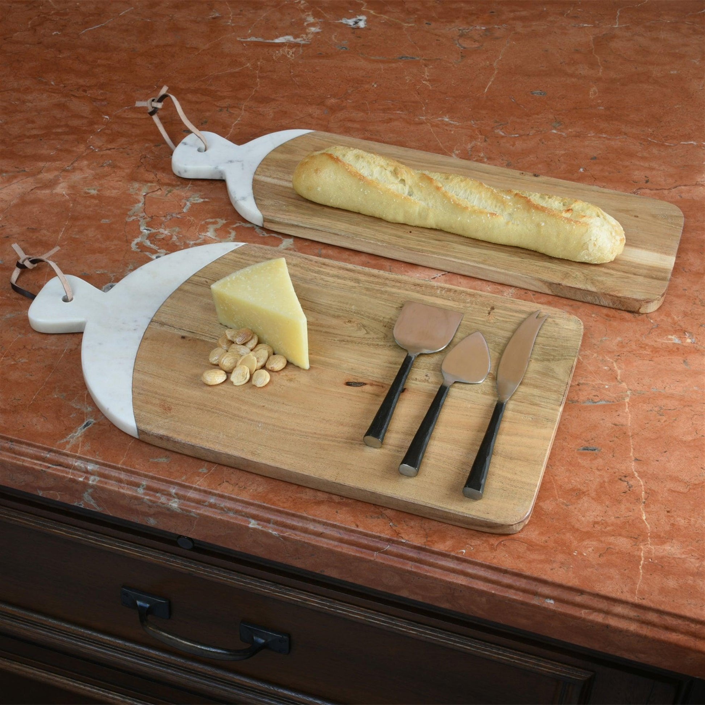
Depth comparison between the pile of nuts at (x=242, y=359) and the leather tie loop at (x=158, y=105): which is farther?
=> The leather tie loop.
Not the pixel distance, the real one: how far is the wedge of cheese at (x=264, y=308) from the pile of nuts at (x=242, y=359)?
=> 5.0 centimetres.
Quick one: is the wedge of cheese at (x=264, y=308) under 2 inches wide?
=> No.
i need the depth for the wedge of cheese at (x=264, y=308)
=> 102.3 centimetres.
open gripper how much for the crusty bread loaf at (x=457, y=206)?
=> 5.7 centimetres.
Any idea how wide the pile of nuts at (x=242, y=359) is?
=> 7.0 centimetres.
